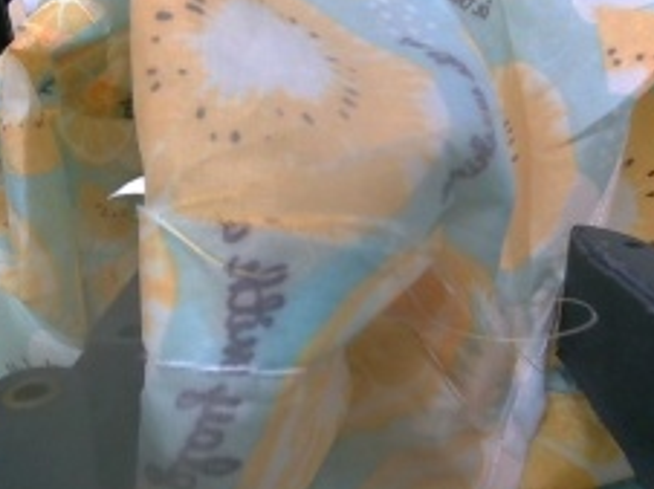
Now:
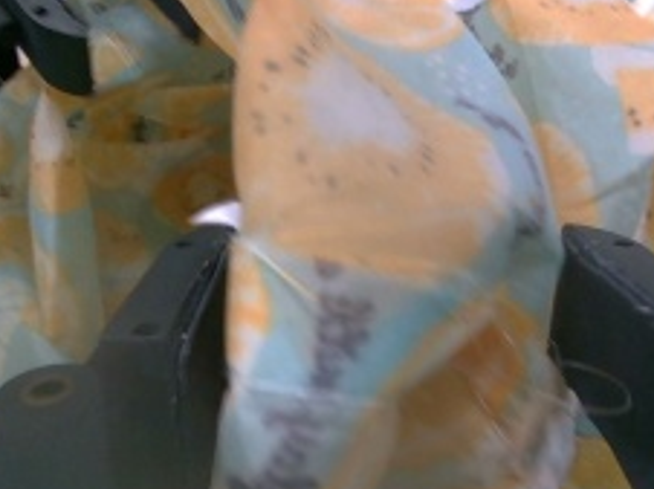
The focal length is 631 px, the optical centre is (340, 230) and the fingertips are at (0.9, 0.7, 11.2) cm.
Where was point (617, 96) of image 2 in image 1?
[597, 35]
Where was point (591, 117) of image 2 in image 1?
[569, 56]
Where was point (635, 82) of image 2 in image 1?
[615, 21]
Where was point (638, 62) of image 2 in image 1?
[618, 1]
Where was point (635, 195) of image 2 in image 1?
[612, 137]
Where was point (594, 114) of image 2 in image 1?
[572, 53]
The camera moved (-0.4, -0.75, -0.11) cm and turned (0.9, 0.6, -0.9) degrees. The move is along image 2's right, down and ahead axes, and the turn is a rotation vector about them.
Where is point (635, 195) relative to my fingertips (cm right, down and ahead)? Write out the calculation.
Same point in image 1: (612, 137)
Lens distortion: small
Without the rotation = (612, 137) rotated by (-0.9, -0.6, 0.9) degrees = (605, 152)
Parallax in y = 152 - 195 = -43 px
Pixels from centre = 152 - 230 = -78 px
Depth = (focal length × move down - pixels from centre × move ahead) / parallax = (631 × (-0.75) - (-78) × (-0.11)) / (-43) = (-473.25 - 8.58) / (-43) = -481.83 / (-43) = 11.2 cm
Right of the camera = (x - centre x) × depth / focal length = (635 - 340) × 11.2 / 631 = 5.2 cm
Down from the camera = (y - centre y) × depth / focal length = (195 - 230) × 11.2 / 631 = -0.6 cm
From the fingertips = (right, down, depth) - fingertips = (5.2, -0.6, 11.2) - (0.9, 0.7, 11.2) = (4.3, -1.3, 0.0) cm
Between the fingers? maybe
